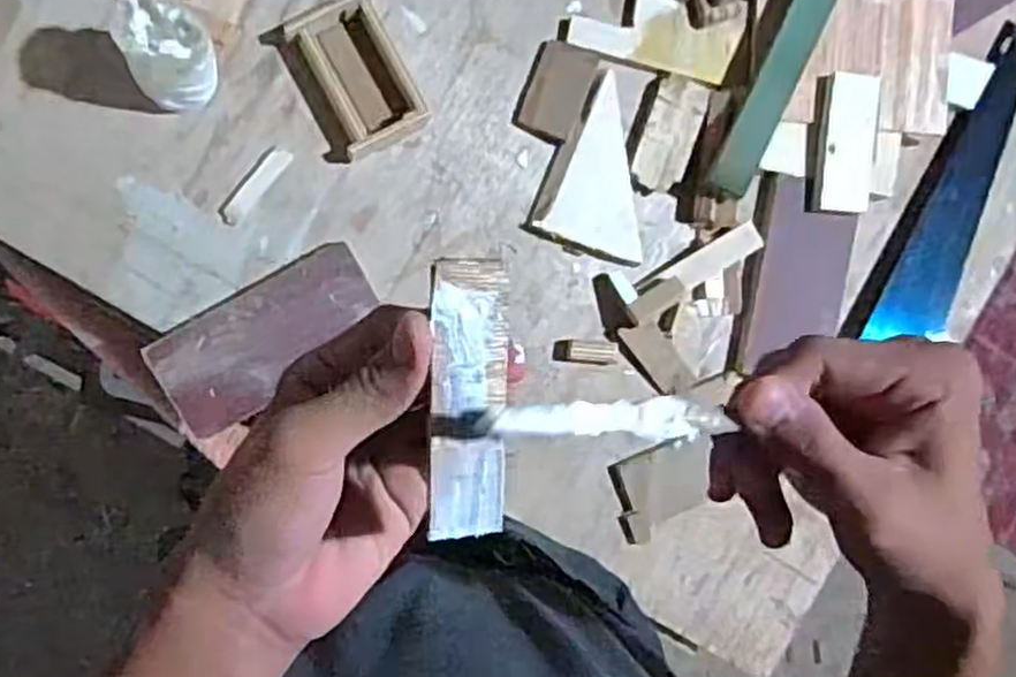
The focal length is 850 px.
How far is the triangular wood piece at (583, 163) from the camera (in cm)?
76.6
